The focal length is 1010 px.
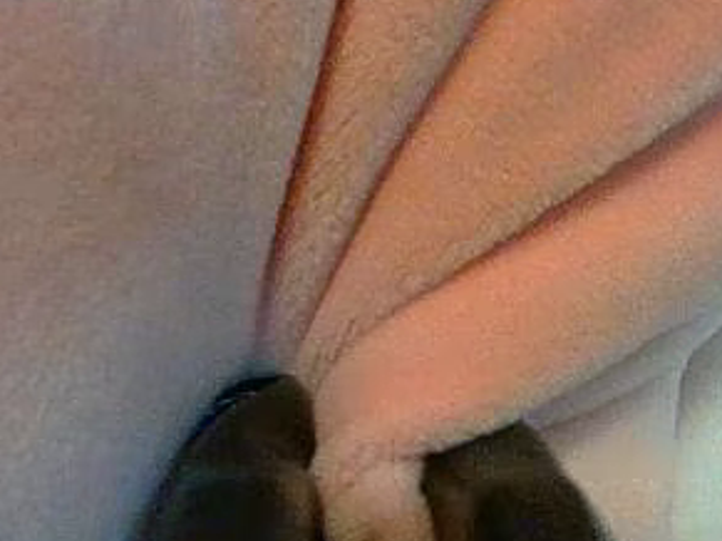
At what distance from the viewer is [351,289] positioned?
0.090 metres

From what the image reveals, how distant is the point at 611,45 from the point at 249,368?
1.62 inches

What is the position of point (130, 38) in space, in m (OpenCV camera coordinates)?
(-0.016, -0.016, 0.070)

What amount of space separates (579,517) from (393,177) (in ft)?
0.109

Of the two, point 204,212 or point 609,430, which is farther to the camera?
point 609,430

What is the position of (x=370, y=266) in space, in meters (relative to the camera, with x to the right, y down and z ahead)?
(0.001, 0.000, 0.090)

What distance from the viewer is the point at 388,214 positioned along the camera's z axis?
0.089 metres

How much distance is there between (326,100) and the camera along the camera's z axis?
0.280 feet

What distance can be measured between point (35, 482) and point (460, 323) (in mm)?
38

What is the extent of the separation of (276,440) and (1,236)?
27 mm

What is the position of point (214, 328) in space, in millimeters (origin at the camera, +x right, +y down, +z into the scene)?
(-13, 5, 87)

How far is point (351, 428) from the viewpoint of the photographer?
3.28 inches

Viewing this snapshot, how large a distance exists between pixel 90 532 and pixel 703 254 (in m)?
0.057

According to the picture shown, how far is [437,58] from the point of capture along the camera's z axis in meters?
0.086

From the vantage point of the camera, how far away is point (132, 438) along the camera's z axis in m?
0.079

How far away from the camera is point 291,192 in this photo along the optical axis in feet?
0.289

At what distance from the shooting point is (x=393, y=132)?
3.43 inches

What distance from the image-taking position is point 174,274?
0.081 meters

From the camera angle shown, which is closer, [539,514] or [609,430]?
[539,514]

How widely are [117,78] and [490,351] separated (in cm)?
3.8
